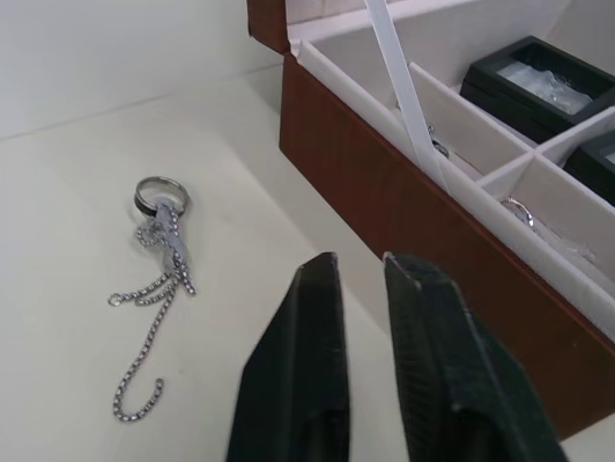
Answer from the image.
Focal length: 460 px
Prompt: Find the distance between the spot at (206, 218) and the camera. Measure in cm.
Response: 20.2 cm

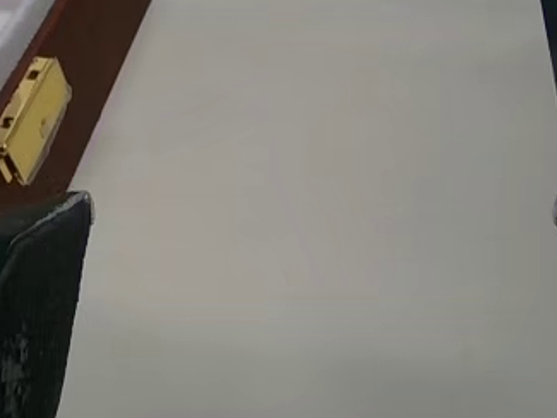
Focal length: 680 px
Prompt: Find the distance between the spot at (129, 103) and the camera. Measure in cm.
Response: 24.0 cm

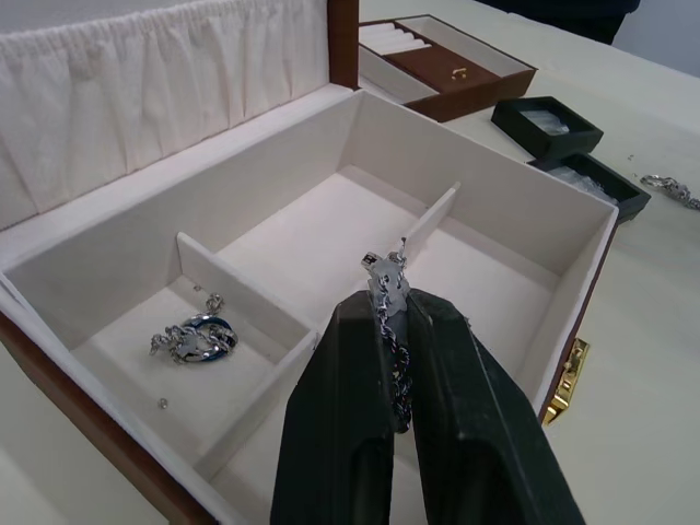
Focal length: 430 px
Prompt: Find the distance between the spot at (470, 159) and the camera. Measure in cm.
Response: 25.2 cm

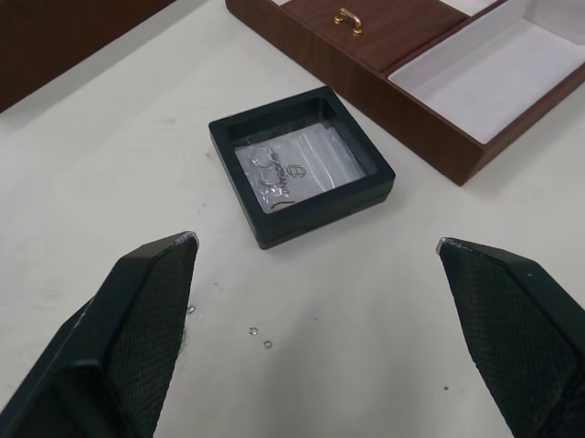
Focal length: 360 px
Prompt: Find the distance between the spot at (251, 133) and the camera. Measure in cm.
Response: 18.5 cm

